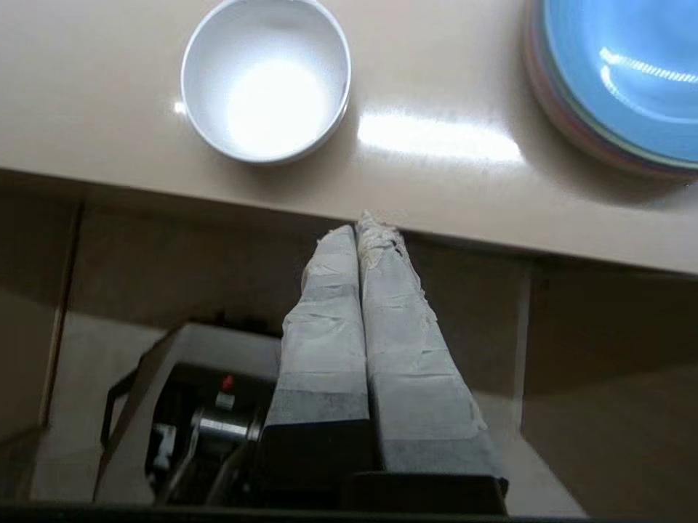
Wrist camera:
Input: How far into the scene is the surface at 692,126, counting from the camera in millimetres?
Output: 319
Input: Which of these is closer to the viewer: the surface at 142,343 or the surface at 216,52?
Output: surface at 216,52
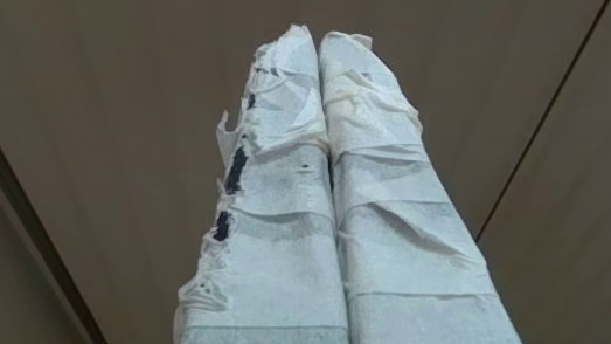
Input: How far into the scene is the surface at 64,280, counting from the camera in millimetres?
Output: 923
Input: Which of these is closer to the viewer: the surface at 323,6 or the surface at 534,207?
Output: surface at 323,6
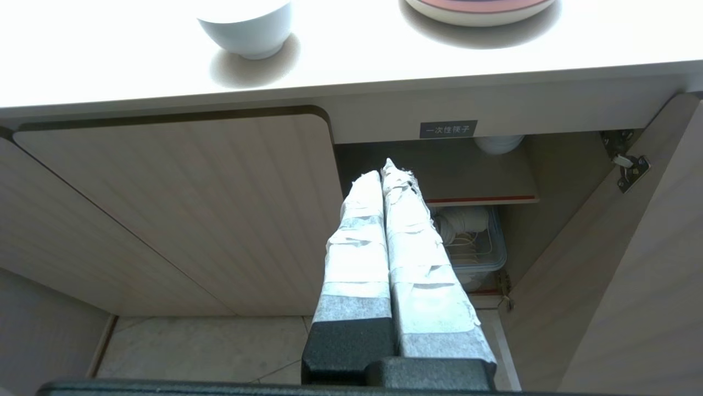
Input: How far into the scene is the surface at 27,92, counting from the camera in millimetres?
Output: 391
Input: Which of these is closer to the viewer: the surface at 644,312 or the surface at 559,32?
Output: surface at 559,32
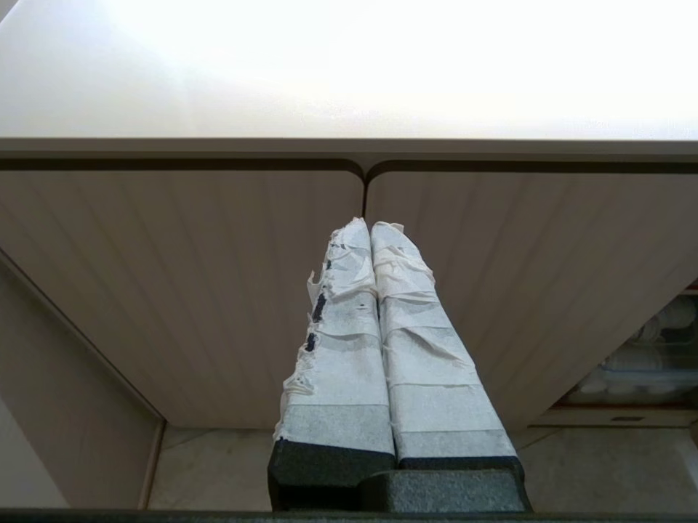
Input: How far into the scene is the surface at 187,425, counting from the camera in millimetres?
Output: 1103
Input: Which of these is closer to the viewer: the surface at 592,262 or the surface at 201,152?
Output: surface at 201,152
